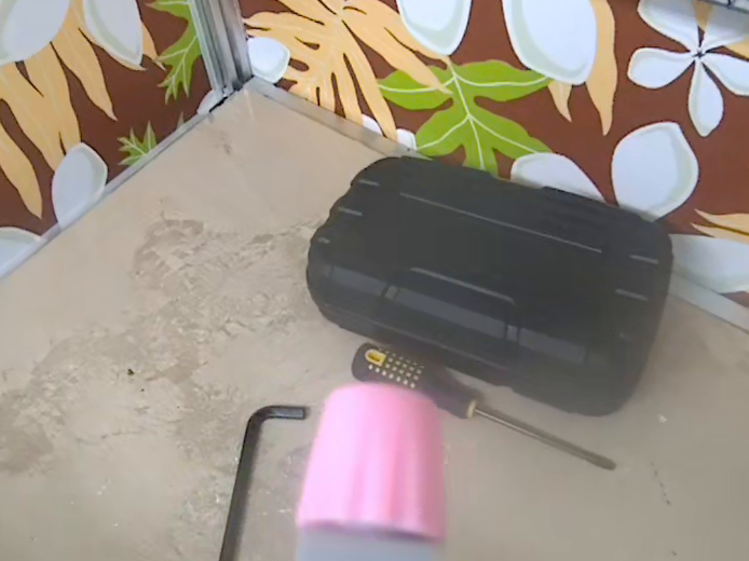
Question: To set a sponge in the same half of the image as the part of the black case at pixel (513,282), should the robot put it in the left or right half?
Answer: right

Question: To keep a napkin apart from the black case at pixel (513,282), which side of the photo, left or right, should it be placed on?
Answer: left

